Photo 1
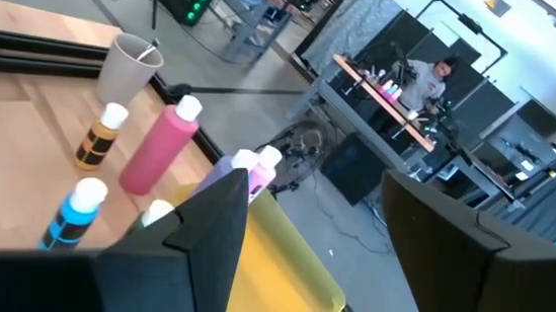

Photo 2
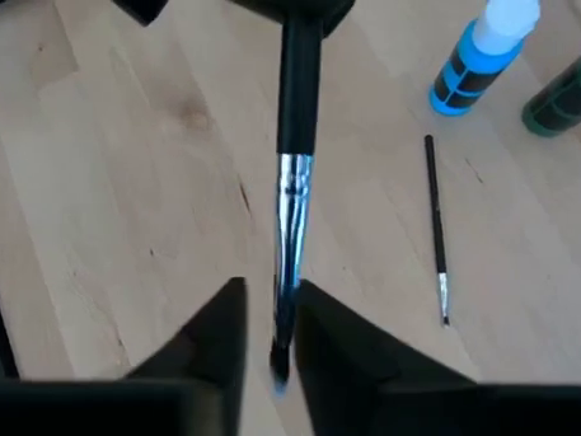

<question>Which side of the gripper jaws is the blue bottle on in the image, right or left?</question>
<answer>right</answer>
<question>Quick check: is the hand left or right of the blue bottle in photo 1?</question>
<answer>right</answer>
